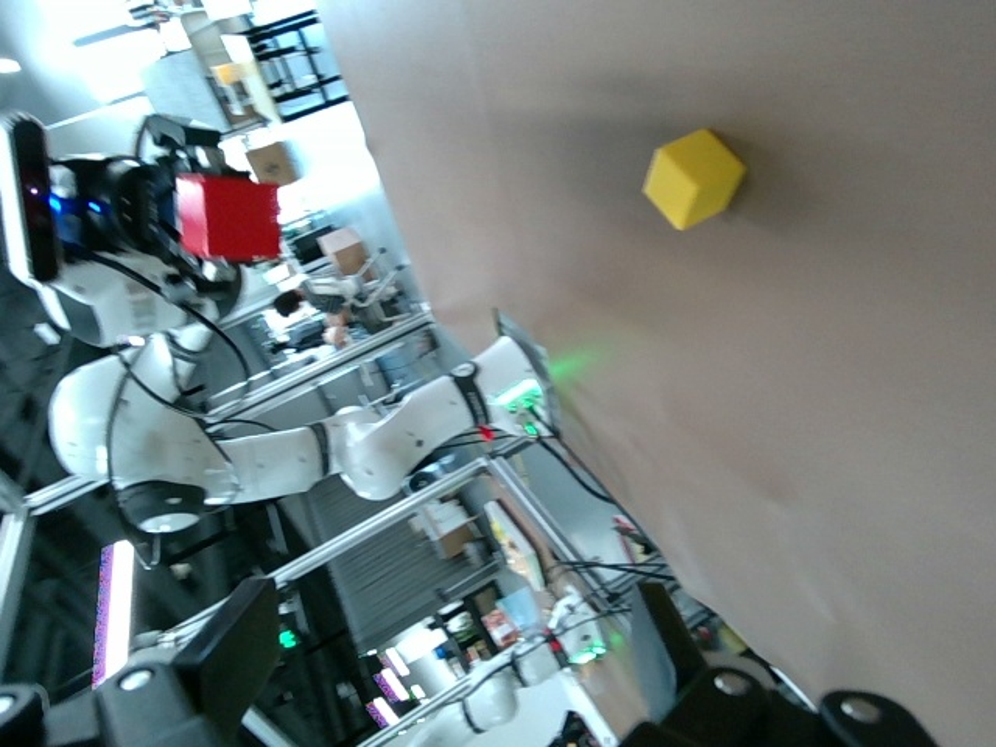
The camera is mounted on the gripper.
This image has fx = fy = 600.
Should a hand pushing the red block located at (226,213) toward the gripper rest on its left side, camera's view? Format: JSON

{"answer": "yes"}

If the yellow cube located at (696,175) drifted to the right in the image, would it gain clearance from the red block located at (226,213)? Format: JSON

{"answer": "yes"}

